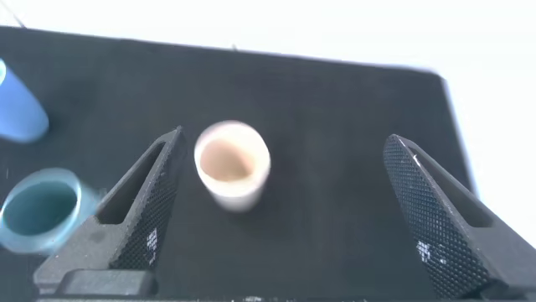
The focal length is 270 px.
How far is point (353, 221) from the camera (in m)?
0.373
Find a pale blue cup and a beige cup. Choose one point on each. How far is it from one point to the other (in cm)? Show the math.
Pale blue cup: pixel (23, 116), depth: about 37.2 cm
Beige cup: pixel (231, 154), depth: about 34.6 cm
Difference in the image plane: about 29.7 cm
Depth difference = 37.2 - 34.6 = 2.6 cm
Straight-line distance = sqrt(difference in the image plane^2 + depth difference^2) = sqrt(29.7^2 + 2.6^2) = 29.8 cm
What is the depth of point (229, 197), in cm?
30.3
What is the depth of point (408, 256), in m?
0.353
